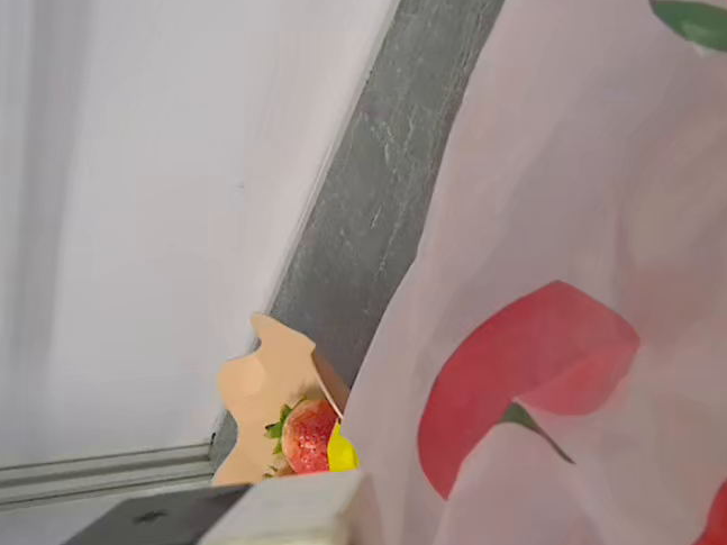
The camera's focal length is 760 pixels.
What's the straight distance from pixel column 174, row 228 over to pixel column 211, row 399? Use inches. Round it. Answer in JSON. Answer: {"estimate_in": 10}
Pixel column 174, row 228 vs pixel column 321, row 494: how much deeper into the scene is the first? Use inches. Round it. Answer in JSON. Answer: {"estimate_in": 21}
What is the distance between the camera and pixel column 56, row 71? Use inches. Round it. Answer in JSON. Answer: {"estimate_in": 20}
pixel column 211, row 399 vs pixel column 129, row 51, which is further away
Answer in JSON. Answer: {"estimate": "pixel column 211, row 399"}
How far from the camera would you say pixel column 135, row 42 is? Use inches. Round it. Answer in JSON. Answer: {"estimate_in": 20}
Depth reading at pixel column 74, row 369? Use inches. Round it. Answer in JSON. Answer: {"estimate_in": 29}
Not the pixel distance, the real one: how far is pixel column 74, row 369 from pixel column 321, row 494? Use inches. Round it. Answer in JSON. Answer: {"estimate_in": 26}
